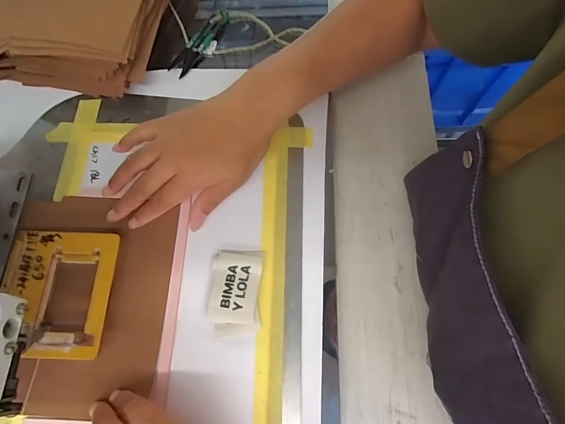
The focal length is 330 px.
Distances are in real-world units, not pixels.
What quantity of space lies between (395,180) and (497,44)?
142mm

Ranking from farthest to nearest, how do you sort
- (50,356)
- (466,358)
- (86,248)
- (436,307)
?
(86,248)
(50,356)
(436,307)
(466,358)

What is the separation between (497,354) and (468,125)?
561 mm

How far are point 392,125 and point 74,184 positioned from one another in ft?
1.13

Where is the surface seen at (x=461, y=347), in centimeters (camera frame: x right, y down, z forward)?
(11.3, 8.6, 21.2)

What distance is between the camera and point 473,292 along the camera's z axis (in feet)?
0.64

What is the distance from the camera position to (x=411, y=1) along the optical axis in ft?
1.00

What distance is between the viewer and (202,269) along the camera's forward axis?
31.2cm

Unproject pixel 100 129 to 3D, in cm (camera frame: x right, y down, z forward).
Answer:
(-19.8, -8.9, 36.3)

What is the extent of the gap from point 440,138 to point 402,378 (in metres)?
0.49

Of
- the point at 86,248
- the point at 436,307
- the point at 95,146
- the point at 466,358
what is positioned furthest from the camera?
the point at 95,146

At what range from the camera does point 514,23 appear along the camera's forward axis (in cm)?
25.0

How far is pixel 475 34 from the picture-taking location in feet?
0.92

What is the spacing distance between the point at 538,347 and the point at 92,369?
32.4cm

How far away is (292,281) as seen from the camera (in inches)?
11.87

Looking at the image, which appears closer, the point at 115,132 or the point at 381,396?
the point at 381,396

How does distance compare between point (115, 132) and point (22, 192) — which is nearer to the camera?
point (22, 192)

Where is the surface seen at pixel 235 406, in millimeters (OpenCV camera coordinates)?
(-38, 157, 271)

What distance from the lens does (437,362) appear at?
237 millimetres

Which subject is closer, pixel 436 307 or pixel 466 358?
pixel 466 358

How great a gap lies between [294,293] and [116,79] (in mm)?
286

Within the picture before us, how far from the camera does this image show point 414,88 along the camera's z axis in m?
0.38

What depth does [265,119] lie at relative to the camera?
297 mm
